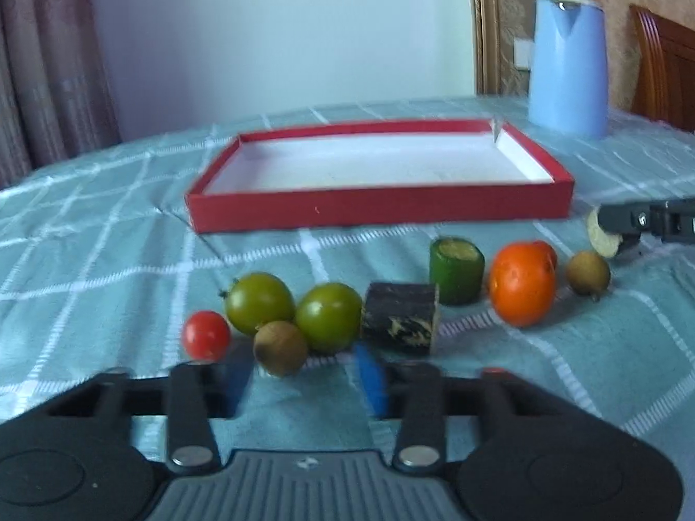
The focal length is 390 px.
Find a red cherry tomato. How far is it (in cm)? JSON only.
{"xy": [206, 334], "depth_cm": 18.1}
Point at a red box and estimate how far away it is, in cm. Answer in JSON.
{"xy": [388, 172], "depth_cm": 37.8}
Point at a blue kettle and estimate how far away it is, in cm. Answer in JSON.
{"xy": [569, 67], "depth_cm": 45.0}
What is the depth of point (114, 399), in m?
0.077
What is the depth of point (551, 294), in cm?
16.4
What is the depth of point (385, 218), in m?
0.283
